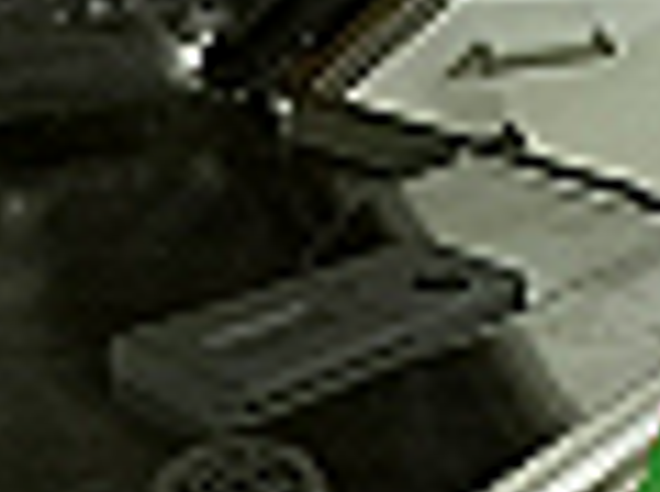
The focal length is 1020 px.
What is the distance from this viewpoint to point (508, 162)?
0.778 m

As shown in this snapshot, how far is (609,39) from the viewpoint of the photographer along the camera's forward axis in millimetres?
1168

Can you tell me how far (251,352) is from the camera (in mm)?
437

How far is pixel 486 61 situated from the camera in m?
1.023

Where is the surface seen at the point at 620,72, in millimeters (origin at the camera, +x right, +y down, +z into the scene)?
(370, -223, 1269)

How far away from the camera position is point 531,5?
37.80 inches

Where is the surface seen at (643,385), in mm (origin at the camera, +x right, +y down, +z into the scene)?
(129, 58, 404)

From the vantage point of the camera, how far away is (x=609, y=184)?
2.364 ft

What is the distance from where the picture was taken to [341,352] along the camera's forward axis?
438mm

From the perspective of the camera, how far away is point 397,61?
93.7cm

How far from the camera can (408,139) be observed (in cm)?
84.0

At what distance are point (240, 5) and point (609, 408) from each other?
68.9 cm

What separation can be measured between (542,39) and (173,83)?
0.380 metres

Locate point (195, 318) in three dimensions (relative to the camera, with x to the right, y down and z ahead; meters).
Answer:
(-0.057, 0.033, 0.466)

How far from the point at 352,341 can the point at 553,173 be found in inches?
13.81
